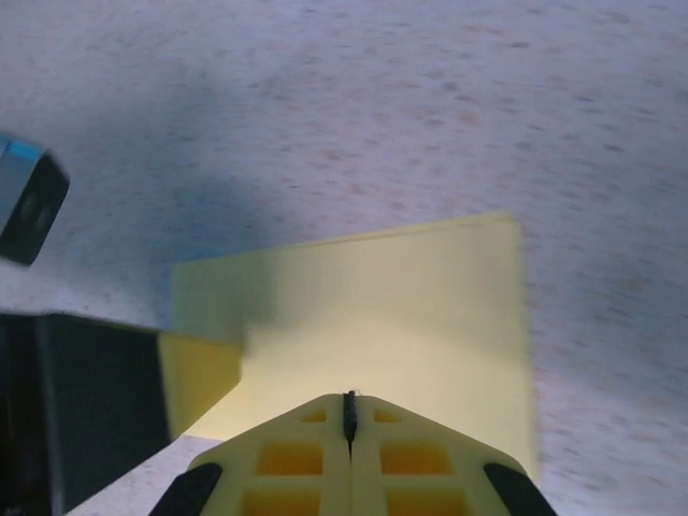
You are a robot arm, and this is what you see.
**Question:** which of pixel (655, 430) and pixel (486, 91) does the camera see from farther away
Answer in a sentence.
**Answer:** Pixel (486, 91), it's more distant.

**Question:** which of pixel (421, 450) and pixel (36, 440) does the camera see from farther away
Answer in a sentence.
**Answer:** Pixel (36, 440), it's more distant.

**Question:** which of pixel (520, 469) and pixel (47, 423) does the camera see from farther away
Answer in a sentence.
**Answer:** Pixel (47, 423), it's more distant.

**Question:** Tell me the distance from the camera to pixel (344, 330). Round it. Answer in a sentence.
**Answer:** Pixel (344, 330) sits about 0.18 m away.

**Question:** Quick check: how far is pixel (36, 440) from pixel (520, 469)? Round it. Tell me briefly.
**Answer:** Best guess: 0.13 m.

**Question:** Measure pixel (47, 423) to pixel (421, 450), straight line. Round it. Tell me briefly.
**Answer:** Best guess: 0.11 m.

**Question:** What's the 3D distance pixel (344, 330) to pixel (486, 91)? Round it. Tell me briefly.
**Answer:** Approximately 0.11 m.

